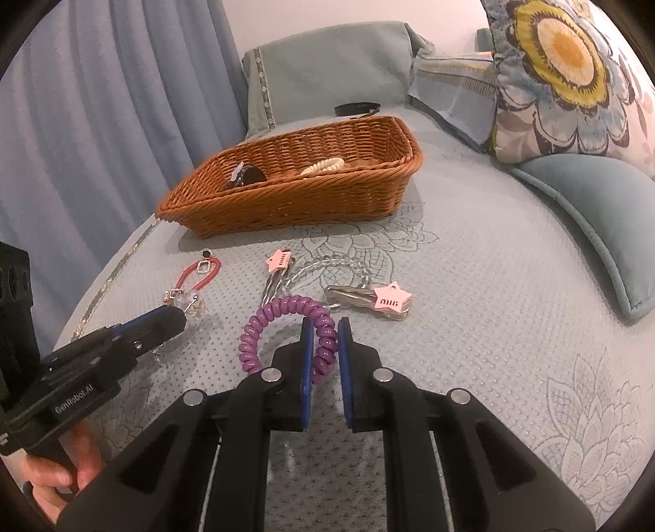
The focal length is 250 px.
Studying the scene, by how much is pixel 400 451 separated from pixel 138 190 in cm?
81.8

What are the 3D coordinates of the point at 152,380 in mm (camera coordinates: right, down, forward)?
(-138, 91, 150)

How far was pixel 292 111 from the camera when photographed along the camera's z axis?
3.189 feet

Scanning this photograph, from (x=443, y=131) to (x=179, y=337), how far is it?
2.055 feet

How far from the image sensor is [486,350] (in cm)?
12.2

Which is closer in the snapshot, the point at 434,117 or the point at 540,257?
the point at 540,257

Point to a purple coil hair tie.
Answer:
[259,326]

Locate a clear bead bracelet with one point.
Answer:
(340, 262)

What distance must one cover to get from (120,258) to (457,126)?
2.389ft

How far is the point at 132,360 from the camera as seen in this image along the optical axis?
102 mm

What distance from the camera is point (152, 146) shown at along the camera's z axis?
60.6 cm

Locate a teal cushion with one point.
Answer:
(594, 205)

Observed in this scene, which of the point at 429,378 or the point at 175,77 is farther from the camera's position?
the point at 175,77

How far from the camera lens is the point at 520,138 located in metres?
0.237

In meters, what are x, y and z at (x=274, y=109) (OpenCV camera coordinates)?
(-0.234, -0.715, 0.975)

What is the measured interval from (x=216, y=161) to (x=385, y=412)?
1.327 ft

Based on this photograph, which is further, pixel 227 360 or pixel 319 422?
pixel 227 360

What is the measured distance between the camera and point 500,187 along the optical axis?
10.21 inches

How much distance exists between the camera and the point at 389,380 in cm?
7.5

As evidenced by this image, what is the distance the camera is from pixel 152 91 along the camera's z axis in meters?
0.505
